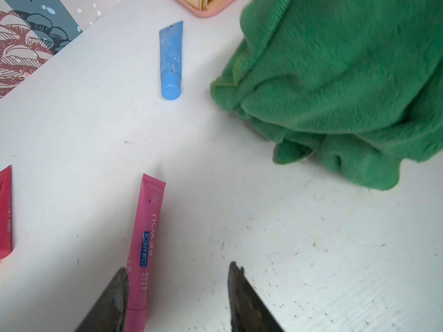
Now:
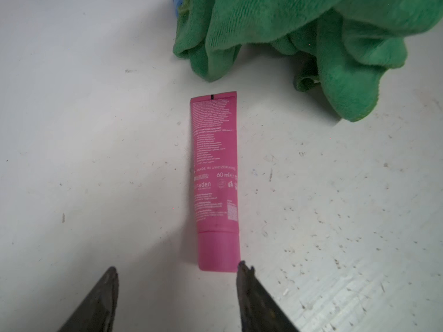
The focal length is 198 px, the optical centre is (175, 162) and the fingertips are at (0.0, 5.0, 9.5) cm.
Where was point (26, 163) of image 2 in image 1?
[55, 216]
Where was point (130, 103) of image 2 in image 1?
[127, 172]
